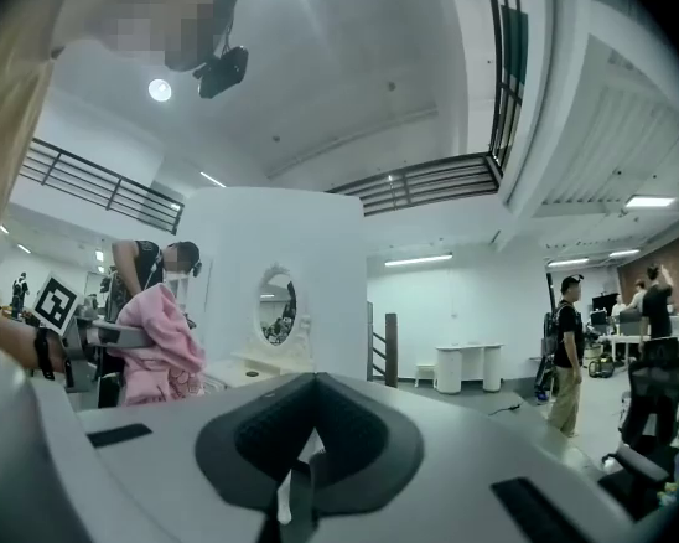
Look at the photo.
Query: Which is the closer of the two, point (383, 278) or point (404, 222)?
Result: Point (404, 222)
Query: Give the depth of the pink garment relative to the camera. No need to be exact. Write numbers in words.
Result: Eighteen centimetres
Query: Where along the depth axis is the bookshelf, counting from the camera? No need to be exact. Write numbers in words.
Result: Not in the image
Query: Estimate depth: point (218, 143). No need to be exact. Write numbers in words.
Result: Four hundred forty-three centimetres
